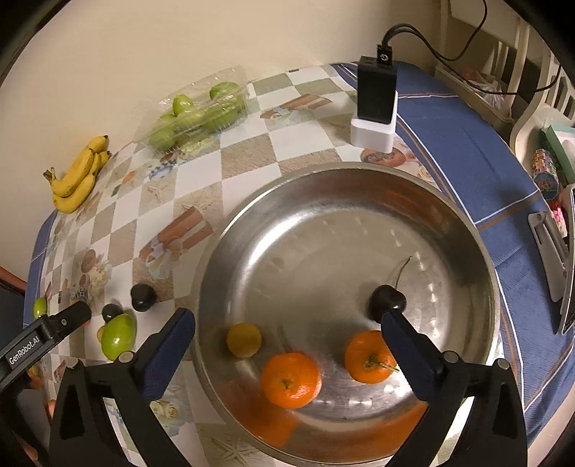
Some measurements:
camera range gap the surface at <324, 110> over the surface at <303, 280>: 3 inches
camera-to-surface at <292, 234> distance: 8 inches
closer: the surface at <168, 369> or the surface at <275, 287>: the surface at <168, 369>
